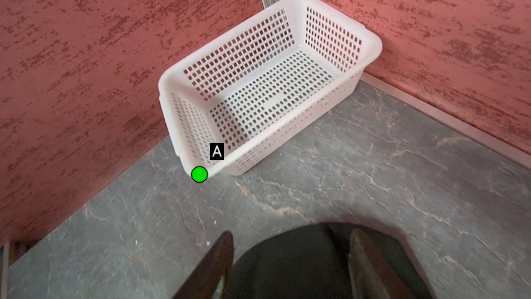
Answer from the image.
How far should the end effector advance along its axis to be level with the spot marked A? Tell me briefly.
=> I'd say 6.4 inches.
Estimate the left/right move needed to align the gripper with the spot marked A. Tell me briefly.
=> About 4.4 inches left.
